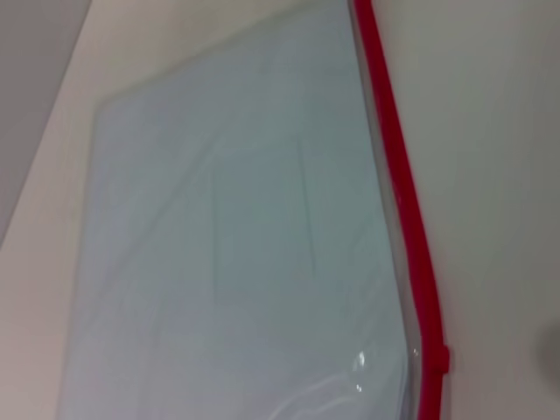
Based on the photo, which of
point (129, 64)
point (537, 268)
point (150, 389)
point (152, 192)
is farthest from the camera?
point (129, 64)

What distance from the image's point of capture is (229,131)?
349 mm

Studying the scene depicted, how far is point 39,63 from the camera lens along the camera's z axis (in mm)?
481

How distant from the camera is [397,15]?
1.044 ft

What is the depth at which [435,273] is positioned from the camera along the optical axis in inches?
9.21

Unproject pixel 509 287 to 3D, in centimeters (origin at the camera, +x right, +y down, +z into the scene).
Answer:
(9.4, 3.0, 21.6)

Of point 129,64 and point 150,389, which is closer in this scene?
point 150,389

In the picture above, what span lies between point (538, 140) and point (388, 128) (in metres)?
0.074

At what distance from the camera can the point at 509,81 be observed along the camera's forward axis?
0.844 ft

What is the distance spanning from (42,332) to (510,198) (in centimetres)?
29.7

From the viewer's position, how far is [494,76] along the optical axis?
0.863ft

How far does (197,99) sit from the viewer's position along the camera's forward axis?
0.383m

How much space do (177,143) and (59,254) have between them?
0.385 feet

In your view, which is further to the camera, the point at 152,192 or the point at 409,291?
the point at 152,192

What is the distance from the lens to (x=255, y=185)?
315 millimetres

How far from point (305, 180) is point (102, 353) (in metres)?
0.158

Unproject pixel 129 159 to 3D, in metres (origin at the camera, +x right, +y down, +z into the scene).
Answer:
(-0.106, -0.039, 0.393)
